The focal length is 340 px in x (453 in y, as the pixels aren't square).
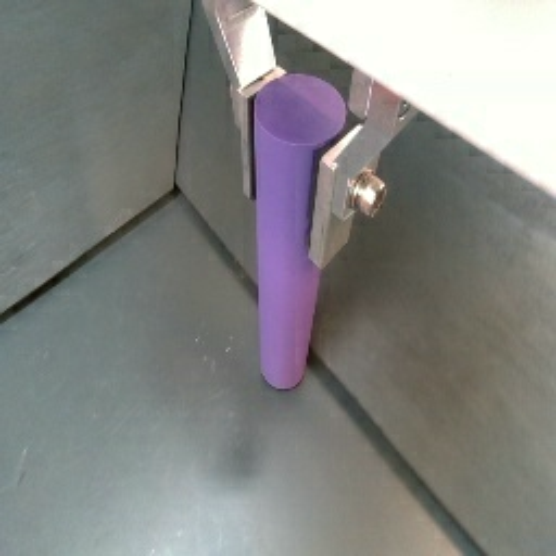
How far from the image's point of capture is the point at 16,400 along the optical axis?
234 mm

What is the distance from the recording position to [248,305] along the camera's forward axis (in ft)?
0.878

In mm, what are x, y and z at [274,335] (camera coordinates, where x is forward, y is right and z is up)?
(200, 2, -24)

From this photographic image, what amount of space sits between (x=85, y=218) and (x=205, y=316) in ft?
0.400

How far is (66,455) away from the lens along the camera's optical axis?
21.7 cm

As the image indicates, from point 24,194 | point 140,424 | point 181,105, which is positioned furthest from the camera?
point 181,105

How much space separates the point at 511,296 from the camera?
0.177m

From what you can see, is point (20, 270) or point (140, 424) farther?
point (20, 270)

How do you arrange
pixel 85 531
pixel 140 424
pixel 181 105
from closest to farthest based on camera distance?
1. pixel 85 531
2. pixel 140 424
3. pixel 181 105

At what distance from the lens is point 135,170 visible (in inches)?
11.82

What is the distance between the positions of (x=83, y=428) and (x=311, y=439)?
15.1cm

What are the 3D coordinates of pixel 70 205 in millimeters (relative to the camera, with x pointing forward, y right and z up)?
(277, -165, 46)

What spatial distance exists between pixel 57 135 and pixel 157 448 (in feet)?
0.662

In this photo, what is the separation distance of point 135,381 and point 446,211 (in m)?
0.218

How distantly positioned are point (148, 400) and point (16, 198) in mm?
159

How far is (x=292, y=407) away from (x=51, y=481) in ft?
0.510

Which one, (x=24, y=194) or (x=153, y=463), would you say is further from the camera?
(x=24, y=194)

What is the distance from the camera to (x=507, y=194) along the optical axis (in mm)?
180

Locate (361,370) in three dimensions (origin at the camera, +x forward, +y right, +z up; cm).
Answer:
(21.7, 5.8, -4.3)

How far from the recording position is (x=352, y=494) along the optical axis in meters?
0.204

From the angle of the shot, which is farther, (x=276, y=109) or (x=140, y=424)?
(x=140, y=424)

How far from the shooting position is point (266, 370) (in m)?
0.227

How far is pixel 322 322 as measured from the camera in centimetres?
23.2
